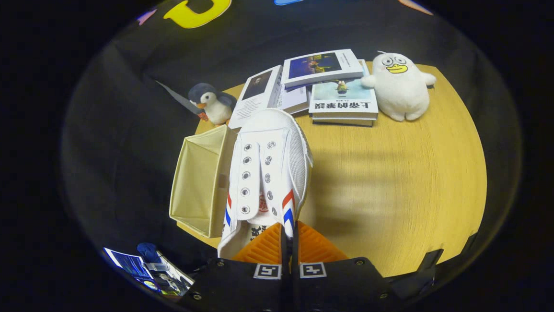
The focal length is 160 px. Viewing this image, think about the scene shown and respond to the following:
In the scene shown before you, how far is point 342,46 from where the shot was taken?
1.357 feet

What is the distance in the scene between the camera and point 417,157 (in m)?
0.255

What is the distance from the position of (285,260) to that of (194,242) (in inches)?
51.88

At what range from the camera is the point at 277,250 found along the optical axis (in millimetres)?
88

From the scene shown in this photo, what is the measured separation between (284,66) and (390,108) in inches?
13.98

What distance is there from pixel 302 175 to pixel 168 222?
1.184 metres

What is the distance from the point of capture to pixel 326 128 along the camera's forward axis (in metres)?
0.404

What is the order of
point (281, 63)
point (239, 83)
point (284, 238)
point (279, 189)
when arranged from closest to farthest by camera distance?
point (284, 238) < point (279, 189) < point (281, 63) < point (239, 83)

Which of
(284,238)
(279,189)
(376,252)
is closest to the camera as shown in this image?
(284,238)

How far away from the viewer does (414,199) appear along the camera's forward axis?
22.9 centimetres

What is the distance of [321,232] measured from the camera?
0.314 meters

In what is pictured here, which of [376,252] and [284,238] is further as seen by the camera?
[376,252]

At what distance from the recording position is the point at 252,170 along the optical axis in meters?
0.142

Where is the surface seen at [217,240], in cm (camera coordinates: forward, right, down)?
(43.8, -21.2, 32.7)

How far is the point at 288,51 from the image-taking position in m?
0.512

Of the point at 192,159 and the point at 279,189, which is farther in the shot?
the point at 192,159

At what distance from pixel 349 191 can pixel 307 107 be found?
0.882 feet

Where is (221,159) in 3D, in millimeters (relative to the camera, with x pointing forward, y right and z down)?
(314, -117, 7)

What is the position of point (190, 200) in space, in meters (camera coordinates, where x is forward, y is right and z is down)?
(0.417, -0.269, 0.155)

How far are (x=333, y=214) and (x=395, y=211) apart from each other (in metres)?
0.142

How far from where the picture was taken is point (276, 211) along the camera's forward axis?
0.417ft

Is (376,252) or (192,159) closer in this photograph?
(376,252)

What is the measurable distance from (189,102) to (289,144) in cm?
119.1
